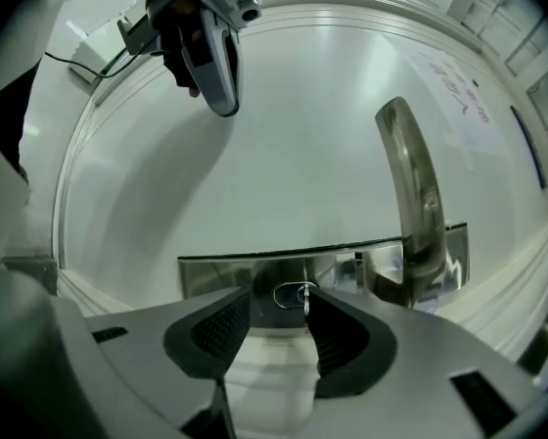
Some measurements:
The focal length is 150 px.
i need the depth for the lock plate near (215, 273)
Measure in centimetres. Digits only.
13
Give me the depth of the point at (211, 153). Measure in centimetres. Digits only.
15
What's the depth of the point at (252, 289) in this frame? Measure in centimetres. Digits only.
12
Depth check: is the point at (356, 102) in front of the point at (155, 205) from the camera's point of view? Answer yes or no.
Yes.
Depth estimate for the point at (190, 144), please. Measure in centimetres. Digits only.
16
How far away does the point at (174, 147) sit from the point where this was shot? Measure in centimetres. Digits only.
16
